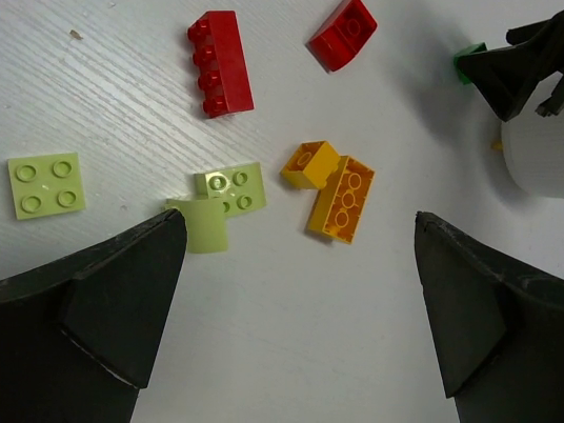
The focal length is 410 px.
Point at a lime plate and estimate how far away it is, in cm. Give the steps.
Position in the image: (47, 184)
Edge pixels: (42, 156), (51, 214)
Span in the image = sqrt((51 - 42)^2 + (214 - 156)^2) = 59 px
True span ≈ 3.1 cm
Depth = focal length * true span / span in the image = 410 * 3.1 / 59 = 21.5 cm
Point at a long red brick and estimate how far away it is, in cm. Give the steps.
Position in the image: (222, 62)
Edge pixels: (209, 12), (229, 113)
Span in the image = sqrt((229 - 209)^2 + (113 - 12)^2) = 103 px
True span ≈ 6.3 cm
Depth = focal length * true span / span in the image = 410 * 6.3 / 103 = 25.1 cm
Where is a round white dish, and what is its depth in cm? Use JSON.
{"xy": [547, 165], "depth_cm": 42.3}
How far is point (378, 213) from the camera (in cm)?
37.3
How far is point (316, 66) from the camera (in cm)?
33.4
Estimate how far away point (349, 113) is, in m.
0.35
